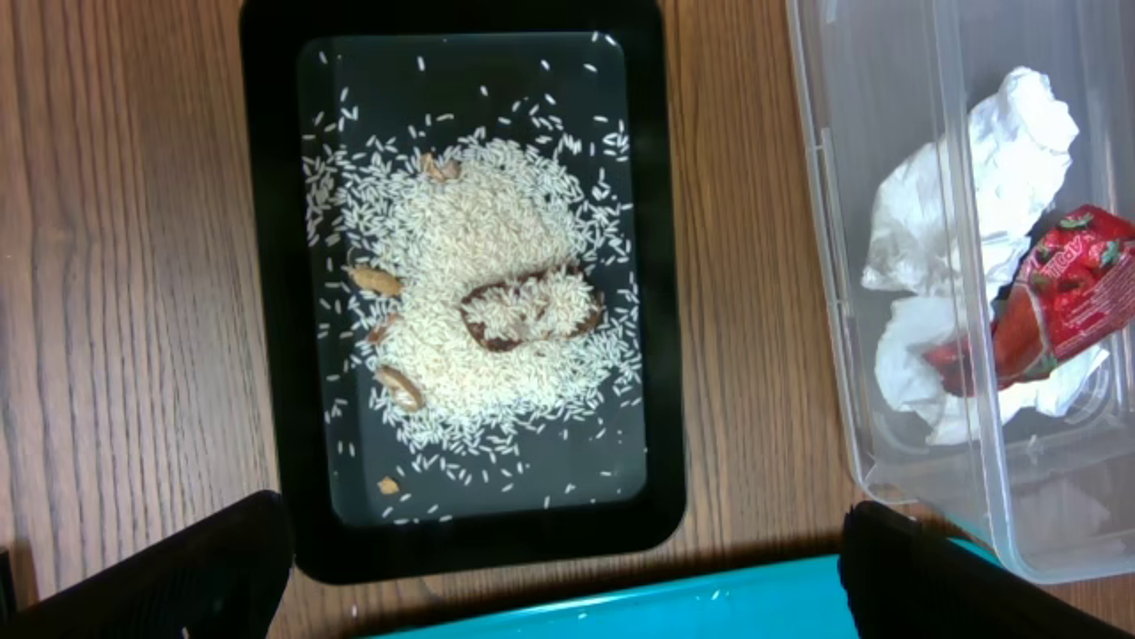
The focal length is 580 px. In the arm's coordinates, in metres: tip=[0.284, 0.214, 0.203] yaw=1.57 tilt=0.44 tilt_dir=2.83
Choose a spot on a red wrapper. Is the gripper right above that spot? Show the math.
Red wrapper: at (1070, 307)
Spot straight below the gripper: (510, 372)
Gap right in the picture ≈ 0.293 m
Gap up in the picture ≈ 0.037 m
Picture right, in the arm's axes = (cos(yaw), sin(yaw)) = (cos(1.57), sin(1.57)) = (0.001, 1.000)
Picture up, in the arm's axes = (-sin(yaw), cos(yaw)) = (-1.000, 0.001)
Move = gap right × picture right + gap up × picture up = 0.293 × (0.001, 1.000) + 0.037 × (-1.000, 0.001) = (-0.037, 0.293) m
Target = tip + move = (0.284, 0.214) + (-0.037, 0.293) = (0.247, 0.507) m
Distance to move = √((-0.037)² + 0.293²) = 0.295 m
Lined up (within 0.02 m)? 0.295 ≥ 0.02, so no
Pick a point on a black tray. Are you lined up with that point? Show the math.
Black tray: at (321, 47)
Spot straight below the gripper: (510, 372)
Gap right in the picture ≈ -0.094 m
Gap up in the picture ≈ 0.162 m
Picture right, in the arm's axes = (cos(yaw), sin(yaw)) = (cos(1.57), sin(1.57)) = (0.001, 1.000)
Picture up, in the arm's axes = (-sin(yaw), cos(yaw)) = (-1.000, 0.001)
Move = gap right × picture right + gap up × picture up = -0.094 × (0.001, 1.000) + 0.162 × (-1.000, 0.001) = (-0.162, -0.094) m
Target = tip + move = (0.284, 0.214) + (-0.162, -0.094) = (0.122, 0.120) m
Distance to move = √((-0.162)² + (-0.094)²) = 0.187 m
Lined up (within 0.02 m)? 0.187 ≥ 0.02, so no
